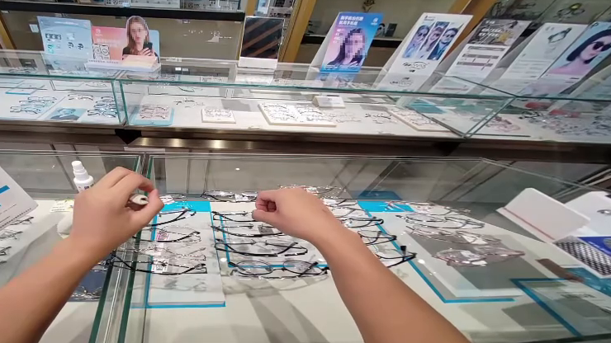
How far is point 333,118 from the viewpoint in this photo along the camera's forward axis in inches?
65.18

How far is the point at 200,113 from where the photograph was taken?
1354mm

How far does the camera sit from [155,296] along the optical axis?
391mm

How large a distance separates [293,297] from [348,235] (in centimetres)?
33.5

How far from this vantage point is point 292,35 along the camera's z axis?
2092 millimetres

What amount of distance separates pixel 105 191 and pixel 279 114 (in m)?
1.390

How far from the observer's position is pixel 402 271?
29.68 inches

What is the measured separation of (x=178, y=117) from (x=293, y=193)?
3.801 ft

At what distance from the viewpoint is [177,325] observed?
0.390m

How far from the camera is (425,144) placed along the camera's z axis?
1.973 metres

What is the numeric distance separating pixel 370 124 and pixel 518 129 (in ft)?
2.970

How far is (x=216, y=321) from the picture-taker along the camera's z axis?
1.416 ft

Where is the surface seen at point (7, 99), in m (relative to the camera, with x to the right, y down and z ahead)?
(-1.532, -0.581, 0.997)

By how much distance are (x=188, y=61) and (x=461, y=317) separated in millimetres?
2120

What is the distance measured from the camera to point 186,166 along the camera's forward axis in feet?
4.738

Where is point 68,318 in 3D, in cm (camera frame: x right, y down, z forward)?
(-41.0, 35.9, 30.5)

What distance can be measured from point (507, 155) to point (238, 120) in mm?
1841

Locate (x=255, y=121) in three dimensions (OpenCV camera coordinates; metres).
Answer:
(-0.252, -0.347, 1.413)
